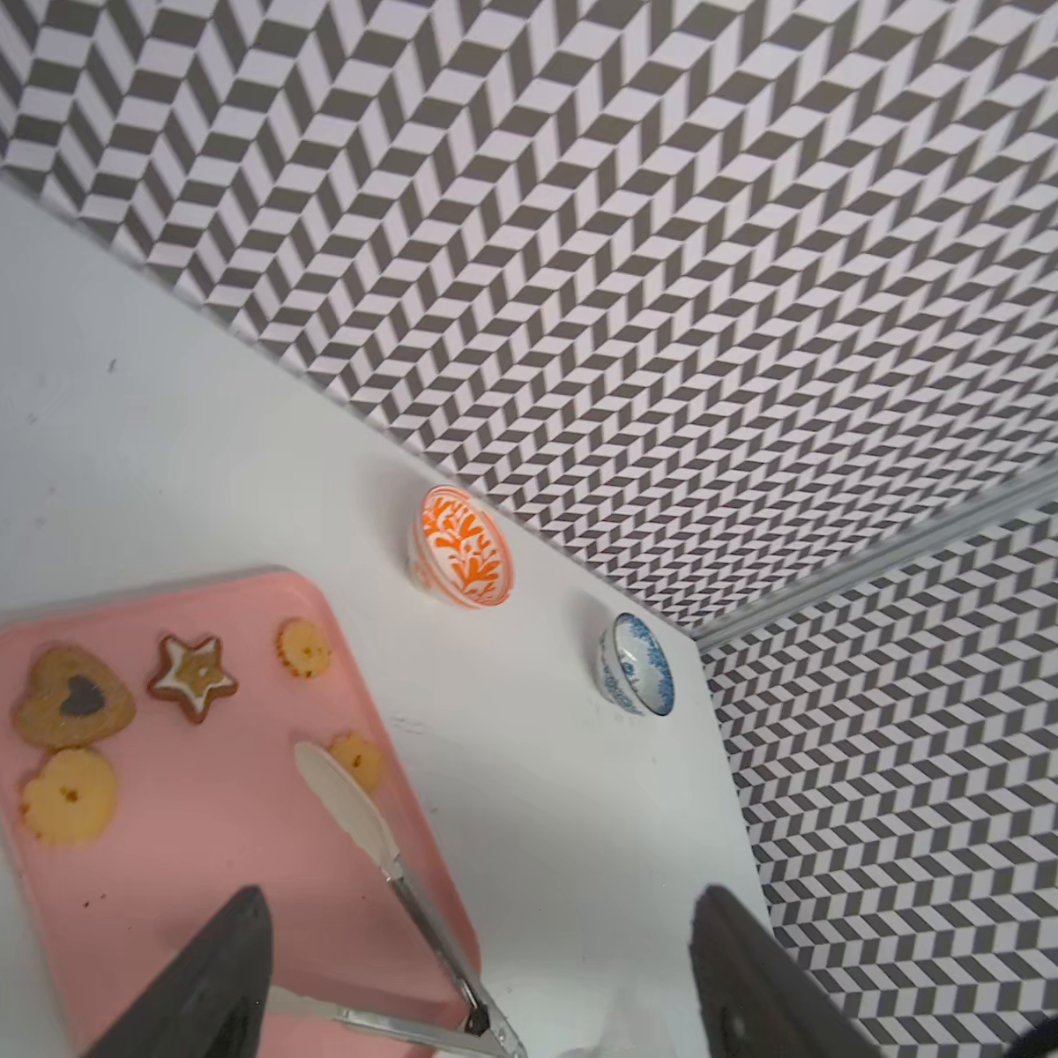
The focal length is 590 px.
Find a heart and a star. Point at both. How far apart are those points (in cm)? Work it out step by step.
Heart: at (73, 711), depth ≈ 31.3 cm
Star: at (196, 677), depth ≈ 36.8 cm
Gap in the image plane ≈ 4.3 cm
Depth gap = 36.8 − 31.3 = 5.5 cm
Straight-line distance = √(gap in the image plane² + depth gap²) = √(4.3² + 5.5²) = 7.0 cm
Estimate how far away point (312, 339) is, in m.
0.56
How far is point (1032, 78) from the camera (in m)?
0.42
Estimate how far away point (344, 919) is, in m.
0.37
